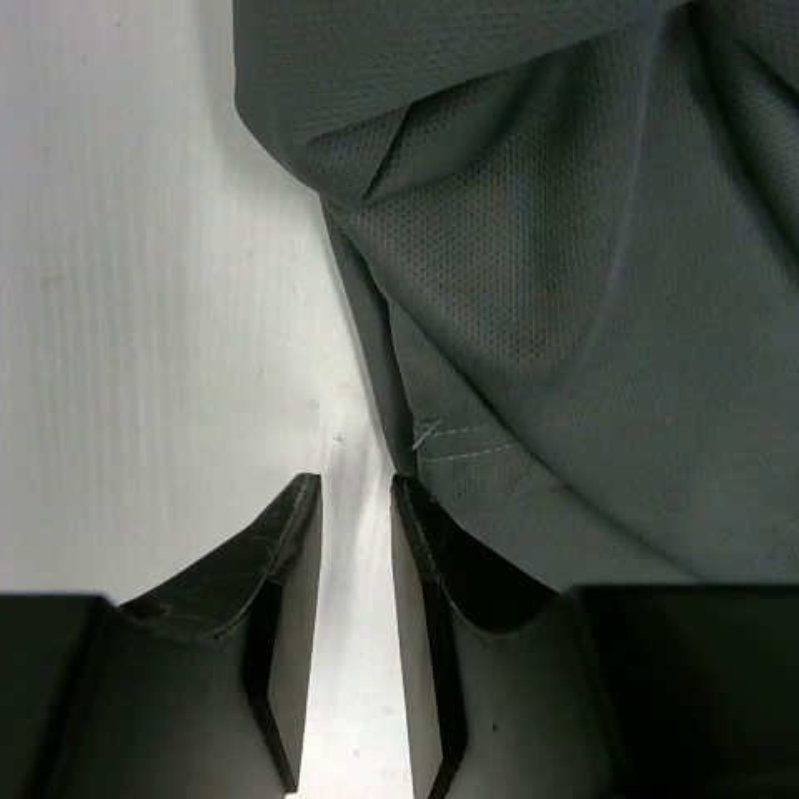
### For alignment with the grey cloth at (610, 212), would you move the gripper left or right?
Right.

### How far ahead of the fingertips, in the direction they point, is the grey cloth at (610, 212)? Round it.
3 cm.

